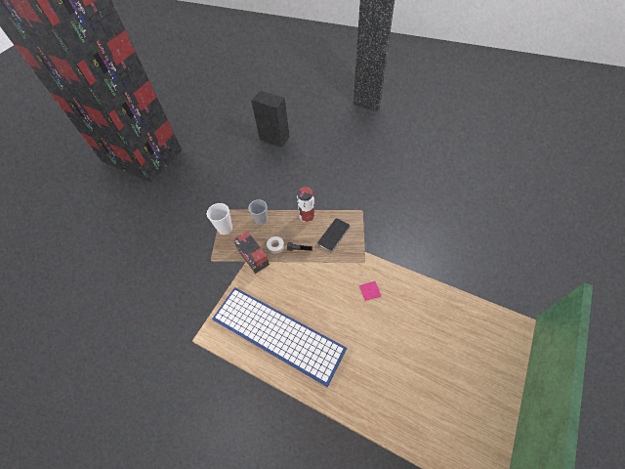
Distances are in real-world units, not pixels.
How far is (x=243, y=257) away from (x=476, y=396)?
0.863m

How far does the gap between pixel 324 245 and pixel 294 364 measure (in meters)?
0.436

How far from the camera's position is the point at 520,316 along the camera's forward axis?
3.789 ft

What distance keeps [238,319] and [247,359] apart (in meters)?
0.131

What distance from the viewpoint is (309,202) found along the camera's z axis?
1.288 metres

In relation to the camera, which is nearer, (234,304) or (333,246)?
(234,304)

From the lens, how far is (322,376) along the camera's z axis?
3.500ft

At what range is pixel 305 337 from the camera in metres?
1.130

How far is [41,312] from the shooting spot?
2239mm

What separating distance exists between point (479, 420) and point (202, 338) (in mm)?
860

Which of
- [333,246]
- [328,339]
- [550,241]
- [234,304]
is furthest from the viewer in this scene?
[550,241]

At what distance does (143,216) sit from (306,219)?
1744mm

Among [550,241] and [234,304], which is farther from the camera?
[550,241]

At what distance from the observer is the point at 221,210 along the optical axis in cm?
134.8

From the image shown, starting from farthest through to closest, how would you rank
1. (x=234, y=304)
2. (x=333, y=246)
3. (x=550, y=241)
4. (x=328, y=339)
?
(x=550, y=241), (x=333, y=246), (x=234, y=304), (x=328, y=339)

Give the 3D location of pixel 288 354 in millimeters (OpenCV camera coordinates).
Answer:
(-74, 370, 1104)

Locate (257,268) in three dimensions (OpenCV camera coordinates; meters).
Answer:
(-0.194, 0.119, 1.258)

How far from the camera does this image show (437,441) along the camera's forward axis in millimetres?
977

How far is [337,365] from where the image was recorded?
3.549 feet

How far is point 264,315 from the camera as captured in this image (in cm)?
117.6

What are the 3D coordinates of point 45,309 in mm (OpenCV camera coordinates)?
(-1682, 470, 2248)

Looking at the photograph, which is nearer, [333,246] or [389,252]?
[333,246]

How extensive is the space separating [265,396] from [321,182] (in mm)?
1535
